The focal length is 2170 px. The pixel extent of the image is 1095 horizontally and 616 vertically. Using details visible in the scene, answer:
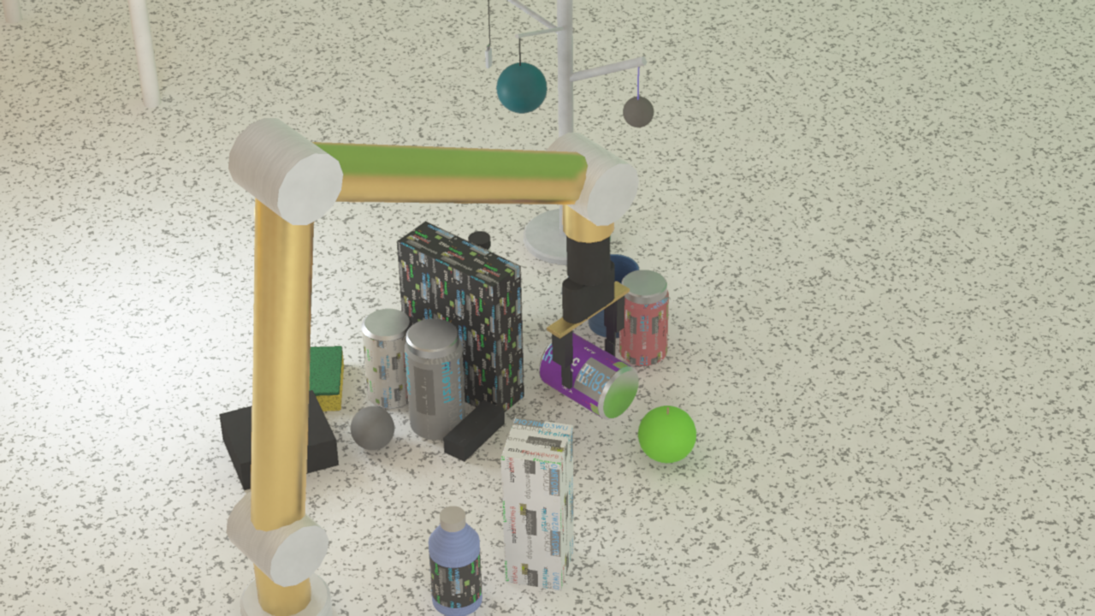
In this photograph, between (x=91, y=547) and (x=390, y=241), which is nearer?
(x=91, y=547)

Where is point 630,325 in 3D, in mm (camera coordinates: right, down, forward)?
(110, 23, 2877)

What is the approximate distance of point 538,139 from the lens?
3.35 meters

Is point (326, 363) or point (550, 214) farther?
point (550, 214)

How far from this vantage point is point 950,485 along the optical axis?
2728mm

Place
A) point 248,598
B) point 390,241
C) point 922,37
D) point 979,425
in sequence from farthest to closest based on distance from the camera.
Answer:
point 922,37 > point 390,241 > point 979,425 > point 248,598

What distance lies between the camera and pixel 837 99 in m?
3.43

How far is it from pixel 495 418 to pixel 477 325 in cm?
13.0

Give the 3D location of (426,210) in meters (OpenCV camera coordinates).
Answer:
(-0.179, -0.143, 3.209)

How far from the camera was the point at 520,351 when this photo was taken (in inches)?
111.02

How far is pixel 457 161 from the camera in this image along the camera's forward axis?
2.36m

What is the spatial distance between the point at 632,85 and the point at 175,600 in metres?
1.27

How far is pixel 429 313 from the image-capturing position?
281.8 centimetres

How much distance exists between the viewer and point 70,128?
339.5 cm

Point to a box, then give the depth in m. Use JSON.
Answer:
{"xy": [470, 305], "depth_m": 2.752}

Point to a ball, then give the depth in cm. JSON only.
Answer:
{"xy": [522, 87], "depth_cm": 279.6}

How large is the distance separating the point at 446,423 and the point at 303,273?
1.867 ft

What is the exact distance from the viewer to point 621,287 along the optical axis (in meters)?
2.70

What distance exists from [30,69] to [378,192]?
4.736 ft
